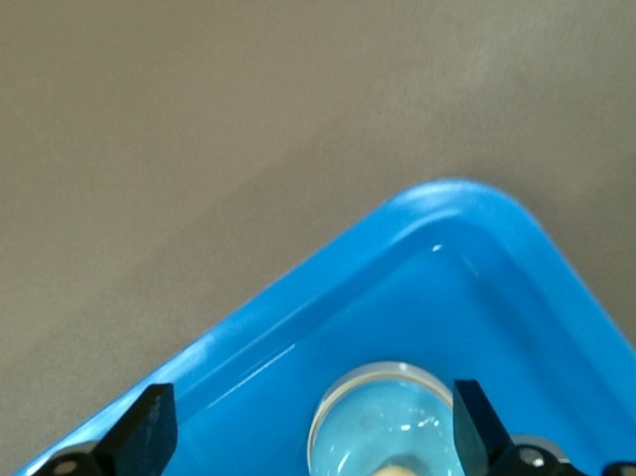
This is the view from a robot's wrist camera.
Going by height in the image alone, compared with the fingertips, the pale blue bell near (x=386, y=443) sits lower.
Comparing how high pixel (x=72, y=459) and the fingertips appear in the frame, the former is lower.
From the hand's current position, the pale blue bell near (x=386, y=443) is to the right.
